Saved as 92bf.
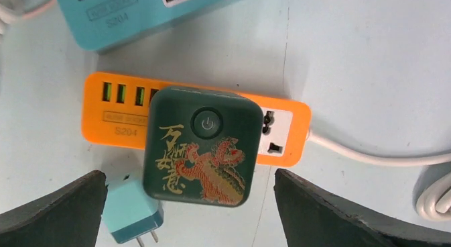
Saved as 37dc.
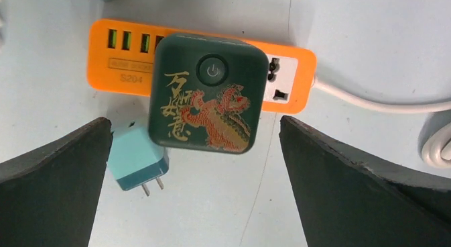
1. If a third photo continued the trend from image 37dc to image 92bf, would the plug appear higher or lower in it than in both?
Lower.
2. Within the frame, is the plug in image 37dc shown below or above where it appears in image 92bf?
Above.
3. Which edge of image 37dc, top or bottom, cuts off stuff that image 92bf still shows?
Top.
